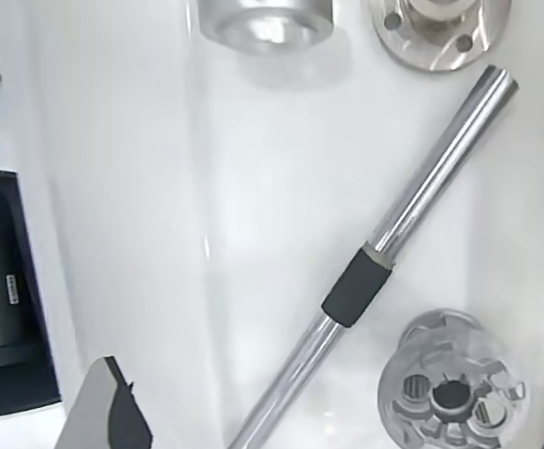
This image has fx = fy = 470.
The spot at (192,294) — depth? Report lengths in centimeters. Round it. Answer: Somewhere near 25 cm.
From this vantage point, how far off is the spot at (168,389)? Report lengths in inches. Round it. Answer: I'd estimate 10 in.
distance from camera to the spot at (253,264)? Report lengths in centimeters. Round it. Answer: Roughly 24 cm from the viewpoint.
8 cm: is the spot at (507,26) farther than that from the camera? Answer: yes
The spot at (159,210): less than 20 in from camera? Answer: yes
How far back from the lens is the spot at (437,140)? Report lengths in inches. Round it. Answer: It's 8 in away.
